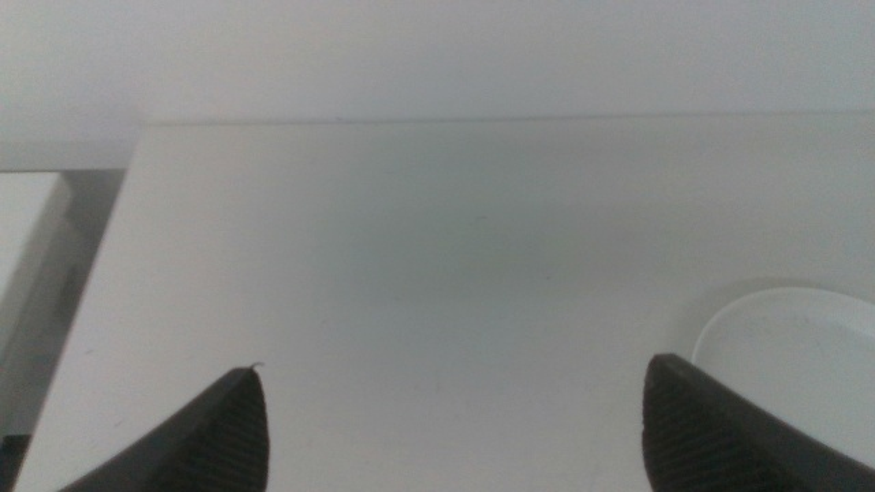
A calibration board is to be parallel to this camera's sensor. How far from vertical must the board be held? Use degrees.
51°

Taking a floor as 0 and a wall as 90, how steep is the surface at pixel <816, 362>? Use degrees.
1°

